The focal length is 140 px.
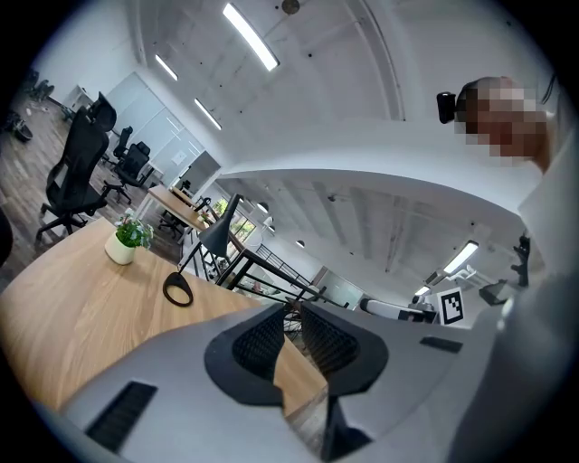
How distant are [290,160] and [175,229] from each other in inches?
111.62

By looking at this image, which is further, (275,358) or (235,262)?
(235,262)

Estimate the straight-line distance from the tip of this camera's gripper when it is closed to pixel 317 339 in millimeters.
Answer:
37

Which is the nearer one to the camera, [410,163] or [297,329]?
[410,163]

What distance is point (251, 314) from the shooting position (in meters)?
0.08

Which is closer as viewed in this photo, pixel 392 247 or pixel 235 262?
pixel 235 262

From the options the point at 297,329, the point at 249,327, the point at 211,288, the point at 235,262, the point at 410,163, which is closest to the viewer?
the point at 249,327

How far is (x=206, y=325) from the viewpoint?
0.208 feet

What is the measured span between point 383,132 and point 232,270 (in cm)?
244.0

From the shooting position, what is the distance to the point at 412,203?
207.4 cm

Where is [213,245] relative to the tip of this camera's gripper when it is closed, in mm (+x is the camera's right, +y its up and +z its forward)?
(-300, 12, 367)

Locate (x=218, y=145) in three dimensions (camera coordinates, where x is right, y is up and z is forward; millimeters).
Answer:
(-2654, 3273, 4126)

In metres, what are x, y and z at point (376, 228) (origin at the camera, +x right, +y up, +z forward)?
(2.383, 0.174, 3.453)

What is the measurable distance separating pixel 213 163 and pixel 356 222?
545.8 centimetres

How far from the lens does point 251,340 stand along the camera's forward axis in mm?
66

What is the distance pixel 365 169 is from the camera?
40.63 inches

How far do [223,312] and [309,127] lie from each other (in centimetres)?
339.8

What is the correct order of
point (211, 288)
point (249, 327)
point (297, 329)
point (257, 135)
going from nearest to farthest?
point (249, 327)
point (211, 288)
point (297, 329)
point (257, 135)

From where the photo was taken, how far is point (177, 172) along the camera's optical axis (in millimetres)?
3661

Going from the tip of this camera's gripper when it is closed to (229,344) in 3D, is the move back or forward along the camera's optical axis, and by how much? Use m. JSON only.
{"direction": "back", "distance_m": 0.057}

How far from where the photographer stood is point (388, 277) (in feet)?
16.31

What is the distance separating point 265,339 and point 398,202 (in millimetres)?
3212

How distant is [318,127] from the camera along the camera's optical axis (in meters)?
2.38

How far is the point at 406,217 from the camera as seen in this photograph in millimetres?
2456

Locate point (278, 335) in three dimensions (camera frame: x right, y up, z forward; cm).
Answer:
(-1.0, -7.7, 8.9)

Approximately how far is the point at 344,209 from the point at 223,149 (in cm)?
475.6

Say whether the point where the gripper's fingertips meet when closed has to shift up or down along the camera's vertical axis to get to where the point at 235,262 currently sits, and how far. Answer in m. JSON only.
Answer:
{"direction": "down", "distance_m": 0.233}
